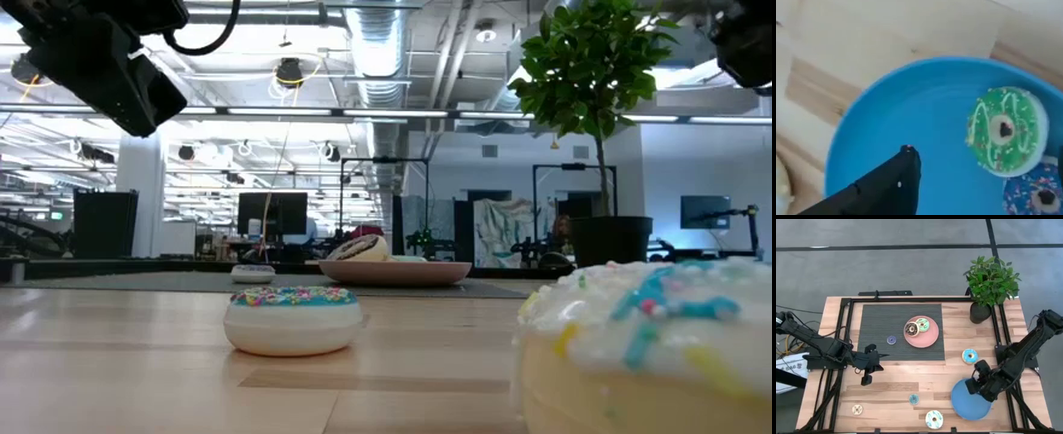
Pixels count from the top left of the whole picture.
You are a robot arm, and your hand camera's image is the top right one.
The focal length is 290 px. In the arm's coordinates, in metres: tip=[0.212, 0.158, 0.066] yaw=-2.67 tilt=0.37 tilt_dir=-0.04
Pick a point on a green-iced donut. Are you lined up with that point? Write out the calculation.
Green-iced donut: at (1006, 130)
Going straight down, the gripper lands at: (1014, 123)
Offset right in the image: about -0.004 m
Offset up in the image: about -0.005 m
Image right, in the arm's axes = (cos(yaw), sin(yaw)) = (cos(-2.67), sin(-2.67)) = (-0.891, -0.454)
Image up, in the arm's axes = (-sin(yaw), cos(yaw)) = (0.454, -0.891)
Move = offset right * image right + offset up * image up = -0.004 * (-0.891, -0.454) + (-0.005) * (0.454, -0.891) = (0.001, 0.006) m
Target = tip + move = (0.212, 0.158) + (0.001, 0.006) = (0.213, 0.164) m
Distance to move = sqrt(0.001^2 + 0.006^2) = 0.006 m
Lined up (within 0.02 m)? 0.006 < 0.02, so yes
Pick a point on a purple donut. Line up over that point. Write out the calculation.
Purple donut: at (1042, 199)
Going straight down, the gripper lands at: (1014, 123)
Offset right in the image: about 0.018 m
Offset up in the image: about -0.045 m
Image right, in the arm's axes = (cos(yaw), sin(yaw)) = (cos(-2.67), sin(-2.67)) = (-0.891, -0.454)
Image up, in the arm's axes = (-sin(yaw), cos(yaw)) = (0.454, -0.891)
Move = offset right * image right + offset up * image up = 0.018 * (-0.891, -0.454) + (-0.045) * (0.454, -0.891) = (-0.036, 0.032) m
Target = tip + move = (0.212, 0.158) + (-0.036, 0.032) = (0.176, 0.190) m
Distance to move = sqrt((-0.036)^2 + 0.032^2) = 0.048 m
Lined up already (within 0.02 m)? 0.048 >= 0.02, so no
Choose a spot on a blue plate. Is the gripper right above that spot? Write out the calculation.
Blue plate: at (899, 131)
Going straight down, the gripper lands at: (1014, 123)
Offset right in the image: about -0.081 m
Offset up in the image: about -0.015 m
Image right, in the arm's axes = (cos(yaw), sin(yaw)) = (cos(-2.67), sin(-2.67)) = (-0.891, -0.454)
Image up, in the arm's axes = (-sin(yaw), cos(yaw)) = (0.454, -0.891)
Move = offset right * image right + offset up * image up = -0.081 * (-0.891, -0.454) + (-0.015) * (0.454, -0.891) = (0.065, 0.050) m
Target = tip + move = (0.212, 0.158) + (0.065, 0.050) = (0.277, 0.208) m
Distance to move = sqrt(0.065^2 + 0.050^2) = 0.082 m
Lined up (within 0.02 m)? 0.082 >= 0.02, so no
